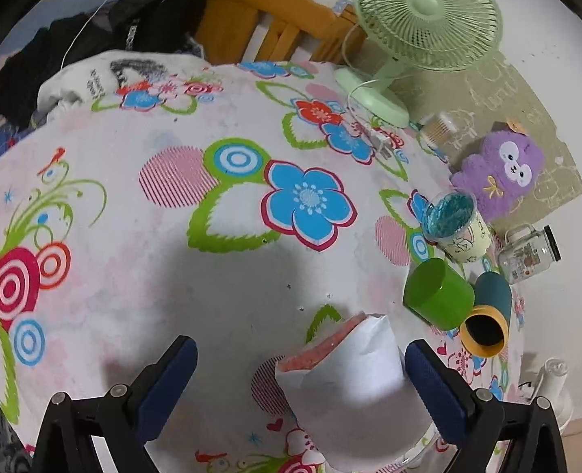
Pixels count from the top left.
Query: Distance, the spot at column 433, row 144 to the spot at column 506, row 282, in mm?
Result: Going straight from the spot at column 433, row 144 to the spot at column 506, row 282 covers 321 mm.
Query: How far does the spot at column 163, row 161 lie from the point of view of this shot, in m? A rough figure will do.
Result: The z-distance from the camera to the spot at column 163, row 161 is 0.16 m.
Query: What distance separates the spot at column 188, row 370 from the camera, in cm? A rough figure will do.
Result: The camera is separated from the spot at column 188, row 370 by 9 cm.
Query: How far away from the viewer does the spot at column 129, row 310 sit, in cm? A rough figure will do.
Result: From where the picture was taken, the spot at column 129, row 310 is about 11 cm away.
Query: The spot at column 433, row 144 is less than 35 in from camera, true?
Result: yes
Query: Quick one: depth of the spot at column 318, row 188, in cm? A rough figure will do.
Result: The distance between the lens and the spot at column 318, row 188 is 22 cm.
